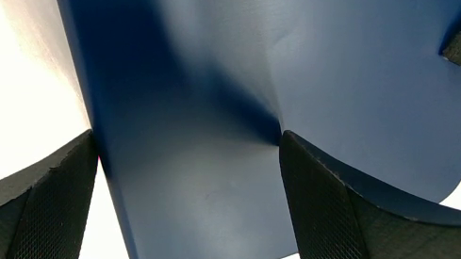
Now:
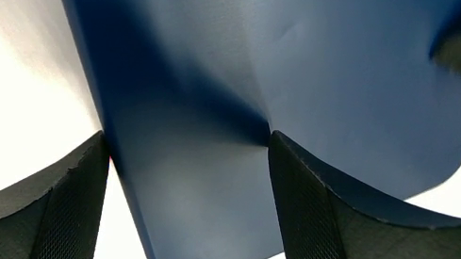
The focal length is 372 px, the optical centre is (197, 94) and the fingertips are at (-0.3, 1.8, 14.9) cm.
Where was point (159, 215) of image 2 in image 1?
[148, 216]
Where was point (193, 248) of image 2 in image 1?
[185, 249]
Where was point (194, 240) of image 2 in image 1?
[187, 242]
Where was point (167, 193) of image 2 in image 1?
[160, 193]
